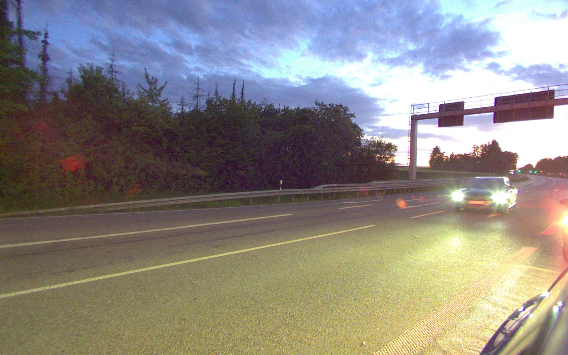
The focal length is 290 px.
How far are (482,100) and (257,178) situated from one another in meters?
21.4

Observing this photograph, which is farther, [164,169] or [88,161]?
[164,169]

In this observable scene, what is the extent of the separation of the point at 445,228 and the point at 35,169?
17227mm

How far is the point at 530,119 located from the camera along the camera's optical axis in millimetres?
24596

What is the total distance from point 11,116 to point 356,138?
22.4 m

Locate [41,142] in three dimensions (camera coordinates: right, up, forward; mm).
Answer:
(-11726, 1516, 14430)

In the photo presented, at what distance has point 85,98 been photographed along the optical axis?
65.3ft

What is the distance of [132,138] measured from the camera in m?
16.7

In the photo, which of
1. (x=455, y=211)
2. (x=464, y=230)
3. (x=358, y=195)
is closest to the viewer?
(x=464, y=230)

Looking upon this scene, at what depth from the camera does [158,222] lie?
9395 mm

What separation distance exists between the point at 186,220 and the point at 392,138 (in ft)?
85.0

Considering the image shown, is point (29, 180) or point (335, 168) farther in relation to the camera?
point (335, 168)

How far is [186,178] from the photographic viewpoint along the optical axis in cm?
1842

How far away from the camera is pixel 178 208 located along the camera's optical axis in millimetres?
13569

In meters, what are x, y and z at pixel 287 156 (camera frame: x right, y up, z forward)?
(0.55, 1.29, 22.48)

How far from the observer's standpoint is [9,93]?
561 inches

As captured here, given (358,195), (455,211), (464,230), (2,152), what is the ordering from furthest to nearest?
(358,195), (2,152), (455,211), (464,230)

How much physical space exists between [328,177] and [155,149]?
14.8 metres

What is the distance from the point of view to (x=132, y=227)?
8.38m

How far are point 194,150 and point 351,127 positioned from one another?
58.2 ft

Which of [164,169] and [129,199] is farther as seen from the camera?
[164,169]

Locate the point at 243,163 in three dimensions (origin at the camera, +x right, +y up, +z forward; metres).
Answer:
(-2.51, 0.68, 20.22)

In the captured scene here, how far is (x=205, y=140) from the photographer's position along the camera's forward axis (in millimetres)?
18859
